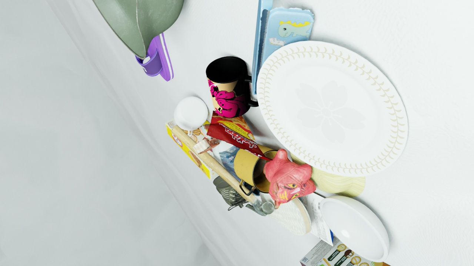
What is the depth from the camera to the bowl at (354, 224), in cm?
64.4
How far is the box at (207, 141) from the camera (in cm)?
78.5
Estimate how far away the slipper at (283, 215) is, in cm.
83.0
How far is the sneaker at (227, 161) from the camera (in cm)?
93.4
